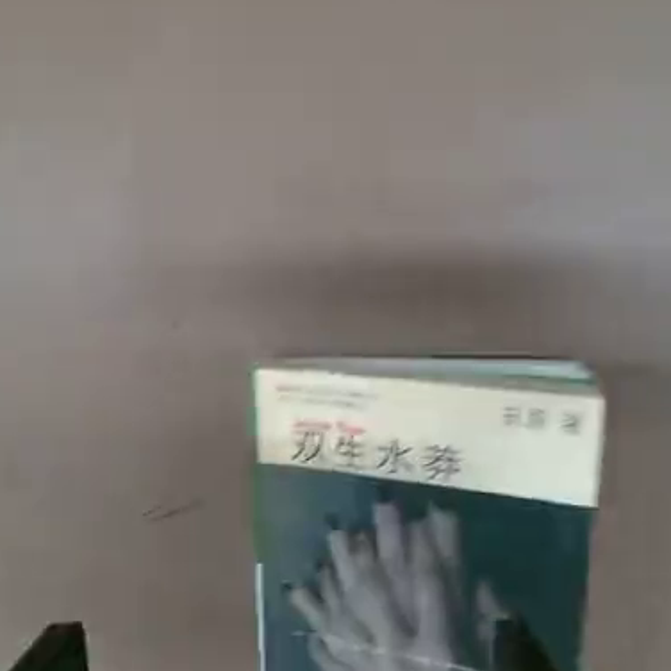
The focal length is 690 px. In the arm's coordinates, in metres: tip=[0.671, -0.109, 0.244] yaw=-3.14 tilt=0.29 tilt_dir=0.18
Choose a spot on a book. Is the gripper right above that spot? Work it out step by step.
Book: at (425, 486)
Spot straight below the gripper: (427, 435)
Error right in the picture ~ 0.000 m
Error up in the picture ~ -0.026 m
Picture right, in the arm's axes = (cos(yaw), sin(yaw)) = (cos(-3.14), sin(-3.14)) = (-1.000, -0.002)
Picture up, in the arm's axes = (-sin(yaw), cos(yaw)) = (0.002, -1.000)
Move = error right * picture right + error up * picture up = 0.000 * (-1.000, -0.002) + (-0.026) * (0.002, -1.000) = (0.000, 0.026) m
New position = tip + move = (0.671, -0.109) + (0.000, 0.026) = (0.671, -0.083) m
Distance to move = sqrt(0.000**2 + 0.026**2) = 0.026 m
Lined up (within 0.02 m)? 0.026 >= 0.02, so no
